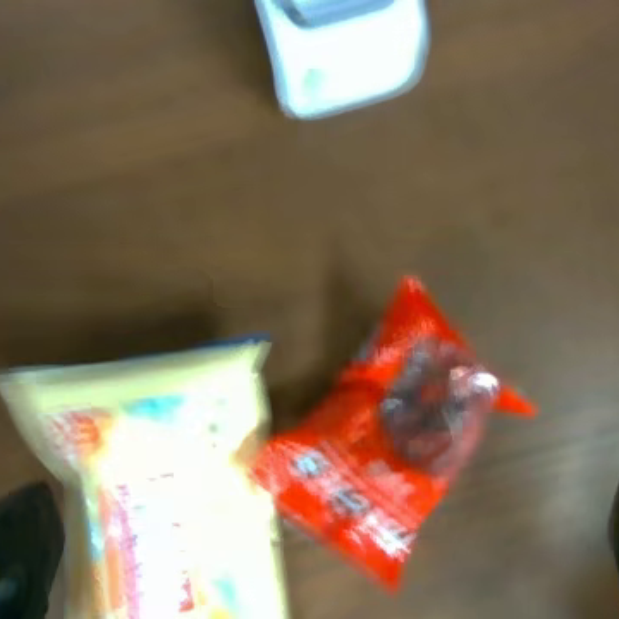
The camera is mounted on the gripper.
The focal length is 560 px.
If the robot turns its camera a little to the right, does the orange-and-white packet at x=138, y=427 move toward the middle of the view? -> No
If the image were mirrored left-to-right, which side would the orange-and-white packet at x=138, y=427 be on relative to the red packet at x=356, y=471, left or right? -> Right
